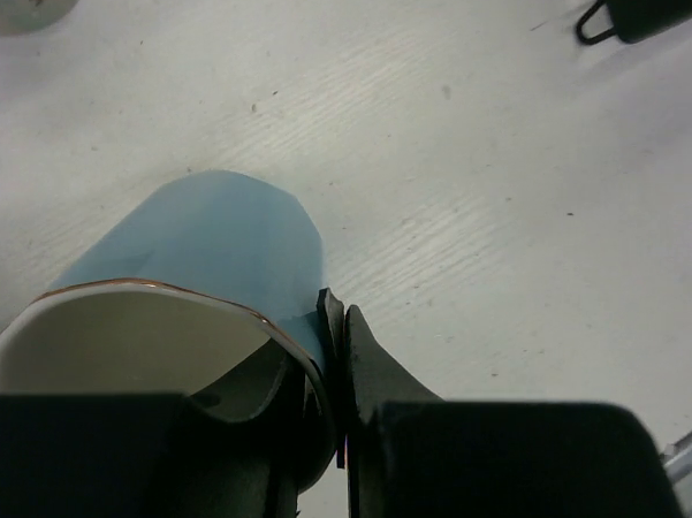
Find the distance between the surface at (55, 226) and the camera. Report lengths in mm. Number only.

214

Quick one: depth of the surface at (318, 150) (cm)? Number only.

23.0

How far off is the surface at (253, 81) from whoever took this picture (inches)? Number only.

8.7

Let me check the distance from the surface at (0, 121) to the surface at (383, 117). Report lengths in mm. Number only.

181

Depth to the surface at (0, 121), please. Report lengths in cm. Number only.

20.5

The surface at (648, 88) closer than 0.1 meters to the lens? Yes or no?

no

